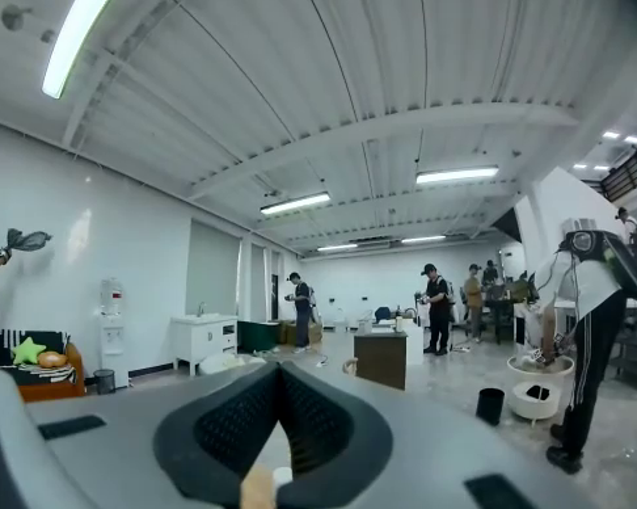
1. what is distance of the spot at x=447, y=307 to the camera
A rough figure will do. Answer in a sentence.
From the viewpoint of this photo, the spot at x=447, y=307 is 3.1 meters away.
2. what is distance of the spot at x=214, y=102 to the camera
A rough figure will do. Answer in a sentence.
From the viewpoint of this photo, the spot at x=214, y=102 is 1.4 meters away.
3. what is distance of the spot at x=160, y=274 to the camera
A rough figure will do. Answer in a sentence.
From the viewpoint of this photo, the spot at x=160, y=274 is 2.2 meters away.
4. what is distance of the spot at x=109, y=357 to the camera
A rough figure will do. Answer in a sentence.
From the viewpoint of this photo, the spot at x=109, y=357 is 1.2 meters away.
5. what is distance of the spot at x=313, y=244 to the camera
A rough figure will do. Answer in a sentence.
From the viewpoint of this photo, the spot at x=313, y=244 is 5.0 meters away.
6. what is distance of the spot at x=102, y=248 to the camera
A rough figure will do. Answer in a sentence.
From the viewpoint of this photo, the spot at x=102, y=248 is 1.5 meters away.
